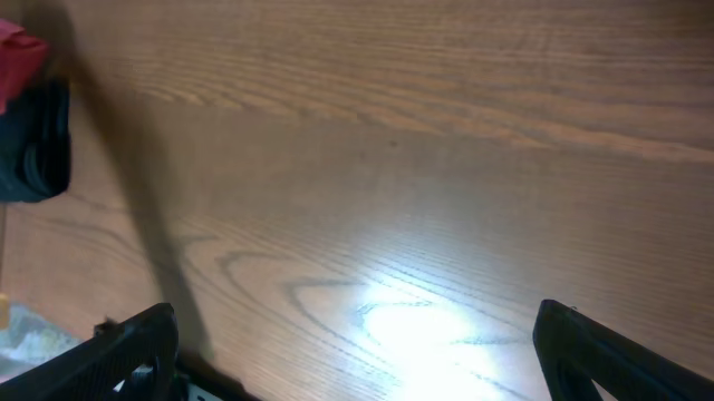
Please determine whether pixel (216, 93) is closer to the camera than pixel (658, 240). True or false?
false
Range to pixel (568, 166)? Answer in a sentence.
It's roughly 33.3 cm from the lens.
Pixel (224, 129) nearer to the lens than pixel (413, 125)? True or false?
false
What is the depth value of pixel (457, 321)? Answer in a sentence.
The camera is 37.6 cm from pixel (457, 321).
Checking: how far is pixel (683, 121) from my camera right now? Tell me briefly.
Maybe 29.8 cm.
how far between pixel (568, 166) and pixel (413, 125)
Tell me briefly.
Around 15.5 cm.
